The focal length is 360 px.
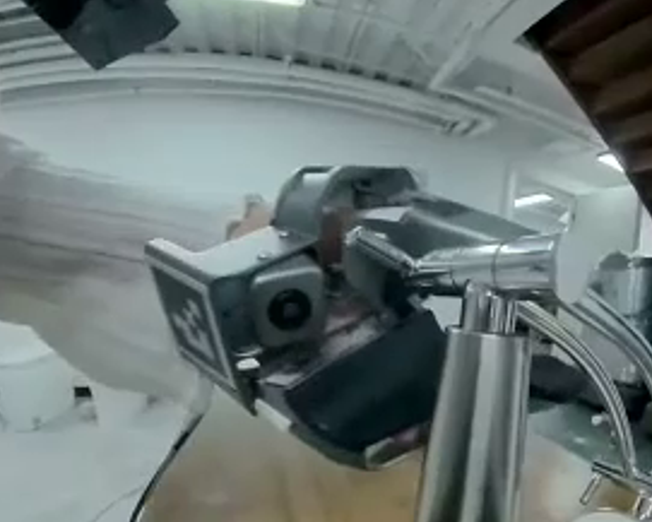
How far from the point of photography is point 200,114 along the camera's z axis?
119.99 inches

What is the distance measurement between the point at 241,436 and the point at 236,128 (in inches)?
113.77

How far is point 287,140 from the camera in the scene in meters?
3.102

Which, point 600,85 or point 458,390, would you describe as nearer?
point 458,390

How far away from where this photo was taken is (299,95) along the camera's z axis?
9.717 ft

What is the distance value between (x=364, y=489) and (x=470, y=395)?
395 millimetres

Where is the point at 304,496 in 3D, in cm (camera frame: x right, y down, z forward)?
(-4.1, 26.9, 37.9)

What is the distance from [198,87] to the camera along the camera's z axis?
2.994 m

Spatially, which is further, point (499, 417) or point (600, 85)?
point (600, 85)

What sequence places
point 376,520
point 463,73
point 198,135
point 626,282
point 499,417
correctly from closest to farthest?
1. point 499,417
2. point 376,520
3. point 626,282
4. point 463,73
5. point 198,135

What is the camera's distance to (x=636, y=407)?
1.429 meters

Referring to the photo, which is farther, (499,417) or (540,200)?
(540,200)

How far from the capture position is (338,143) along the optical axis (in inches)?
123.50

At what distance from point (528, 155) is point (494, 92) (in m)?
1.129

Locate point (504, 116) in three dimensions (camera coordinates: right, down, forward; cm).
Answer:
(142.1, -131.6, 289.9)

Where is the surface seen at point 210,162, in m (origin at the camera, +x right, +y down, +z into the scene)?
(-0.912, -0.778, 3.049)

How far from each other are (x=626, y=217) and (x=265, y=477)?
3.626 meters

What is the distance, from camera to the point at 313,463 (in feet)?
1.530

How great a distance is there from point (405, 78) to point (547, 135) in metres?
1.423

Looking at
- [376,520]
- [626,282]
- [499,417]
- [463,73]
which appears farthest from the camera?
[463,73]

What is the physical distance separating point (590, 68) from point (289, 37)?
2.082 m

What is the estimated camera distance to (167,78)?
295.0 centimetres

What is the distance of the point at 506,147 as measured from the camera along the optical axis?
3280mm
